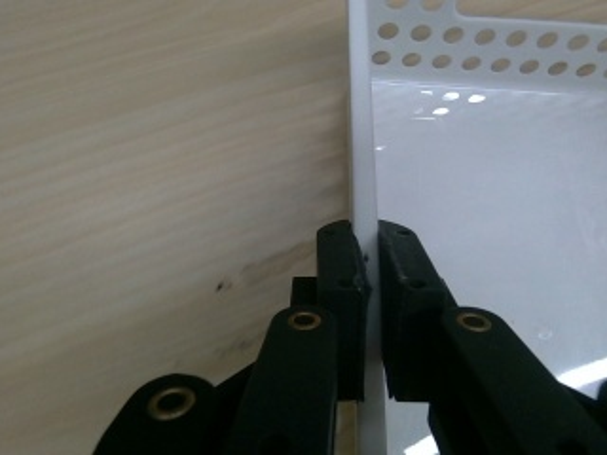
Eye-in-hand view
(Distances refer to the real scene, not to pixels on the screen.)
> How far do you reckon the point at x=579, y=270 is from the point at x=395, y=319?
5.4 inches
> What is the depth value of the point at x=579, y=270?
6.7 inches
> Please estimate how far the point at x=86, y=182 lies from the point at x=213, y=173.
2.1 inches
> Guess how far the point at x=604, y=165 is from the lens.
7.4 inches
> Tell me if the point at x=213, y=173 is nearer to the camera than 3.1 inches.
nope
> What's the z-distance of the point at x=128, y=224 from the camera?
6.9 inches
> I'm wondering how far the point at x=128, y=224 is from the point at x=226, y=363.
2.8 inches
